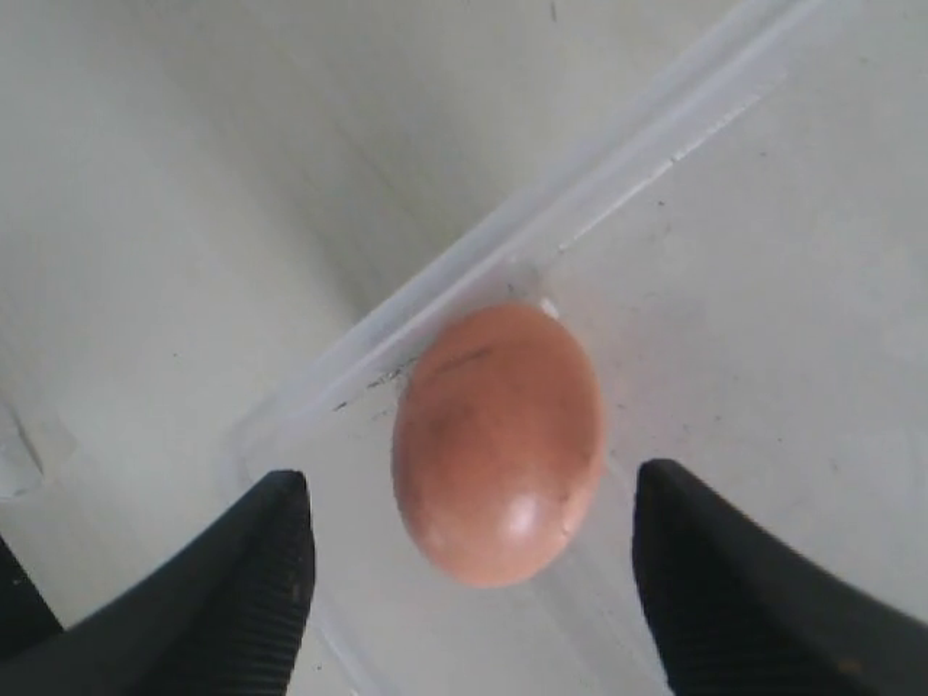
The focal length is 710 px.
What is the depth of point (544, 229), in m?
0.16
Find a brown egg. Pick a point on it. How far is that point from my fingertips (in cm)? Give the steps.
Where the fingertips would meet: at (471, 520), depth ≈ 12.0 cm
Brown egg: at (498, 435), depth ≈ 12.7 cm
Ahead = object depth - fingertip depth = 12.7 - 12.0 = 0.7 cm
Right of the fingertips ≈ 0.5 cm
Down from the fingertips ≈ -1.3 cm
Distance = √(ahead² + right² + down²) = √(0.7² + 0.5² + (-1.3)²) = 1.6 cm
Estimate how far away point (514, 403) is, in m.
0.13
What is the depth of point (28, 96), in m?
0.20
